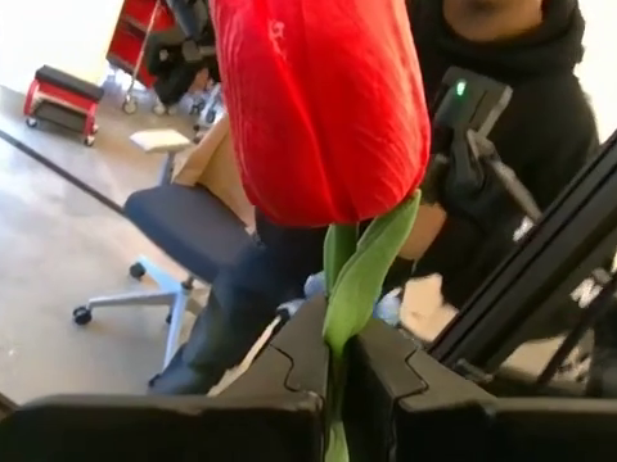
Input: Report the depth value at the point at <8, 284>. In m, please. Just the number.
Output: 1.50
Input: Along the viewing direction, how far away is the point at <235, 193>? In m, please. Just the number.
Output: 1.66
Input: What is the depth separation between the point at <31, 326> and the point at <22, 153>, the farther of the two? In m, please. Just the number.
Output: 0.93
